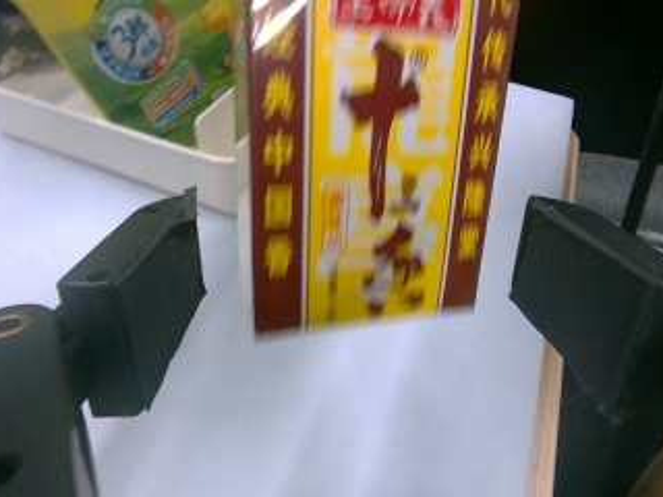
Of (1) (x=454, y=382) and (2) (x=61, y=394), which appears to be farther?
(1) (x=454, y=382)

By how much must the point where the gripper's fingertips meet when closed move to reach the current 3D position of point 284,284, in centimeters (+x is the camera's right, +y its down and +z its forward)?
(-1.6, 1.4, 0.9)

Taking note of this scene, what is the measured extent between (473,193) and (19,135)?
0.989 ft

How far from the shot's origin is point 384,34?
0.106m

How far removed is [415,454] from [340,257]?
0.361 ft

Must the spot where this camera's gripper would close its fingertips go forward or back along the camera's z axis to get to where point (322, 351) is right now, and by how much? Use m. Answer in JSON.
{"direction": "forward", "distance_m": 0.105}

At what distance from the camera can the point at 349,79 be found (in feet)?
0.352

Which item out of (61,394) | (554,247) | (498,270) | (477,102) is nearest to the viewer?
(61,394)

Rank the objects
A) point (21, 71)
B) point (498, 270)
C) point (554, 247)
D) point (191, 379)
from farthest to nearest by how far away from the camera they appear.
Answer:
1. point (21, 71)
2. point (498, 270)
3. point (191, 379)
4. point (554, 247)

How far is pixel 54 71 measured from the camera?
0.948 ft

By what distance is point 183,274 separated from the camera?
10.0 cm

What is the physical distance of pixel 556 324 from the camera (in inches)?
3.71

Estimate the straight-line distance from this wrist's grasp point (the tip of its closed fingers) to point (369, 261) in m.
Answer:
0.017

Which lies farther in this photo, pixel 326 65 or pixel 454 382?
pixel 454 382

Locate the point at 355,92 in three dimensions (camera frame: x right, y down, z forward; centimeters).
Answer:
(0.6, -3.8, 10.8)

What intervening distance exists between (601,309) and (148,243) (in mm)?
86

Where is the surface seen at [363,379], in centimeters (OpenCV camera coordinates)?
(1.4, 6.0, 20.4)

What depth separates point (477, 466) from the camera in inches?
7.17

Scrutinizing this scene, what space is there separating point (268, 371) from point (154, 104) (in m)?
0.154

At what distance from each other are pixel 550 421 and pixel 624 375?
0.140m

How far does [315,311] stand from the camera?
12.1 centimetres

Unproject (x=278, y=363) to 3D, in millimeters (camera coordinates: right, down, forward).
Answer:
(-24, 53, 207)

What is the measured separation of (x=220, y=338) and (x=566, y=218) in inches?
6.53

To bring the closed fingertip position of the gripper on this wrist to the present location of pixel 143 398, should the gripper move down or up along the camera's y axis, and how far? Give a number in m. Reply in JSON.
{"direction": "down", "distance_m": 0.031}

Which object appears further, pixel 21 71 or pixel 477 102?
pixel 21 71

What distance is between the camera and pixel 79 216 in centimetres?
26.0

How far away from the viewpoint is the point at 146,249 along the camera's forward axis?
0.084 meters
